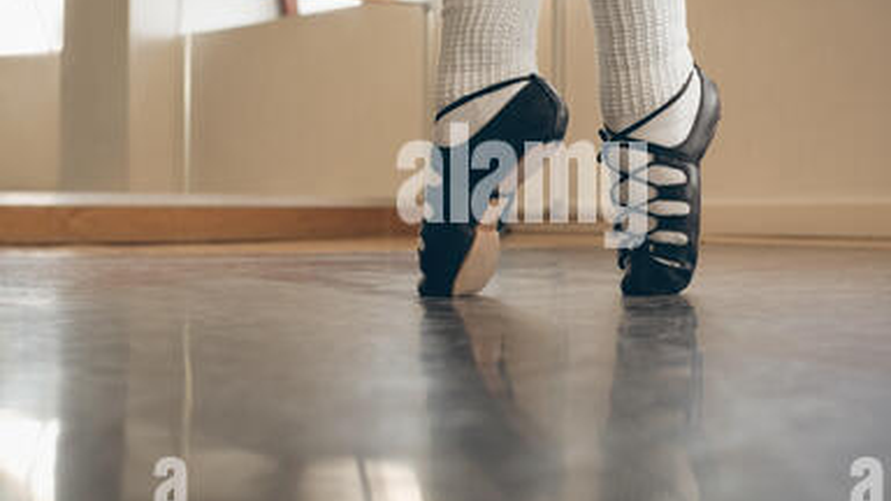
the depth at the white ribbed sock @ column 488, row 10? Use metres. A rough figure will do. Return JSON. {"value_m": 1.3}
What distance separates the black lace-up dance shoe @ column 660, row 198 from the white ribbed sock @ column 488, row 10? Use metres. A rough figure will do. Return JSON. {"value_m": 0.2}
What is the distance between the camera and the black lace-up dance shoe @ column 660, row 198? Use metres. A rough figure will do. Return JSON. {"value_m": 1.3}
Give me the direct distance from the point at column 446, row 233 to the point at column 636, row 59. Use metres. A rough figure will do. Return JSON. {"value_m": 0.2}
If I'm looking through this camera, how far away is the point at column 506, row 33? Use metres. A rough figure will do. Return JSON. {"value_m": 1.3}
the camera and the point at column 446, row 233 less than 0.81 m apart? Return JSON. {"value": false}
How far off is the point at column 636, row 59 from whoever took this picture? Use metres. A rough figure will do. Return JSON. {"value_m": 1.3}
For this image, determine the depth of the point at column 448, row 207. Use metres. A rough figure will do. Return JSON. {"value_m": 1.3}
